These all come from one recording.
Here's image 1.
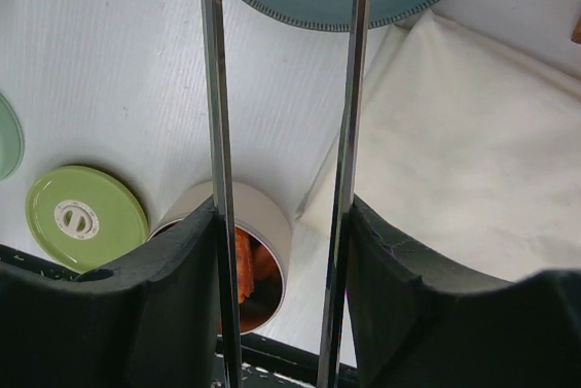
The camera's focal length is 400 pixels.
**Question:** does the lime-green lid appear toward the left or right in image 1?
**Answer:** left

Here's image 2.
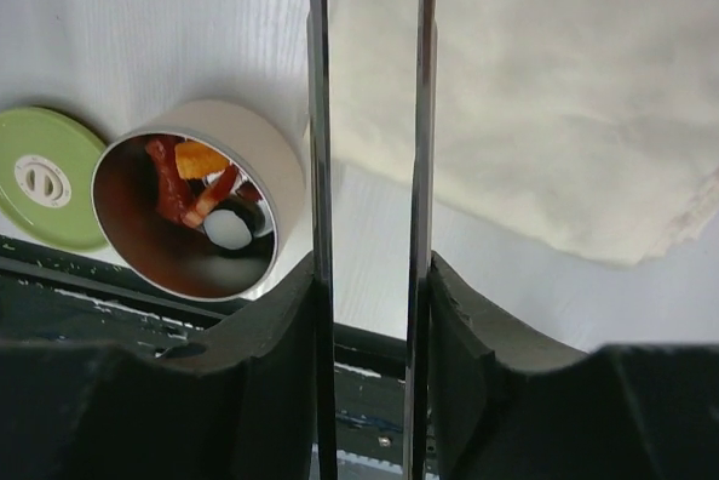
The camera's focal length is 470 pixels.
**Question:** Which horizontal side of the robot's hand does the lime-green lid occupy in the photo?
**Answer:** left

